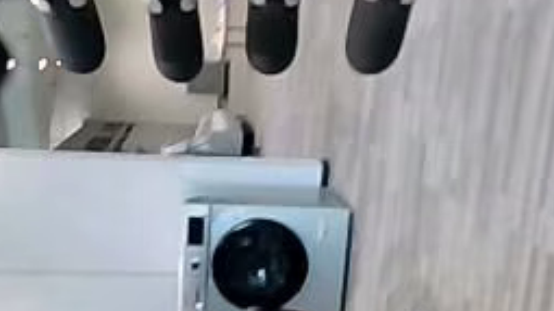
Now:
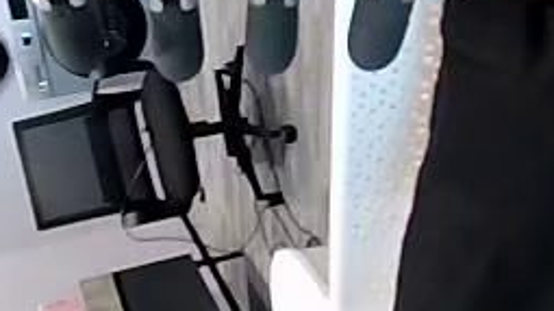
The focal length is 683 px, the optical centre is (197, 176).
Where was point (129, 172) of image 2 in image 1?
out of view
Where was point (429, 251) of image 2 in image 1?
out of view
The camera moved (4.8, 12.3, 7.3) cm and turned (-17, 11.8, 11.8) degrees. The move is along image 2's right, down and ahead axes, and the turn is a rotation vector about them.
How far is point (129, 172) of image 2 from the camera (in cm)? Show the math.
In image 1: out of view, so can't triangulate
Depth ≈ 247.0 cm
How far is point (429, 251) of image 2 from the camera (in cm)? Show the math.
In image 1: out of view, so can't triangulate
Depth ≈ 42.5 cm
